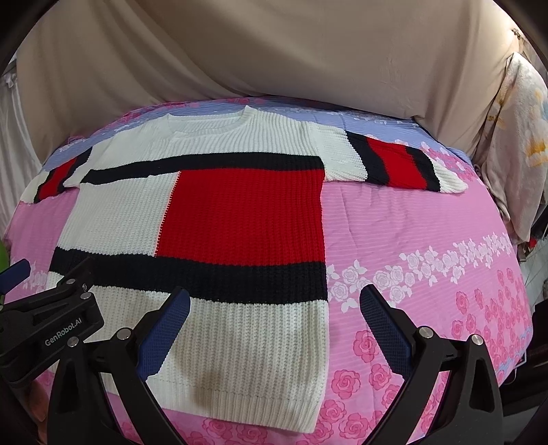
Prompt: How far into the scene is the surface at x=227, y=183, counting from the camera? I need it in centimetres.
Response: 29.7 cm.

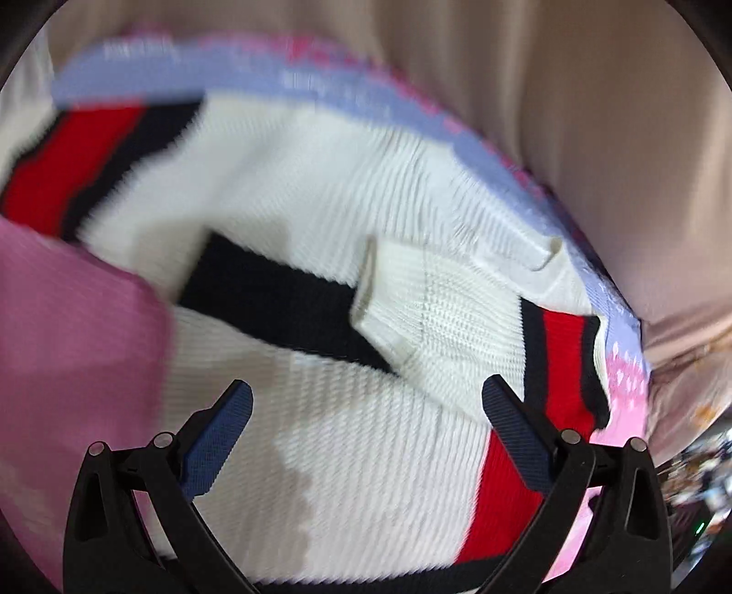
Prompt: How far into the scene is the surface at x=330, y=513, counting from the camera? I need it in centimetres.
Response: 12.7 cm.

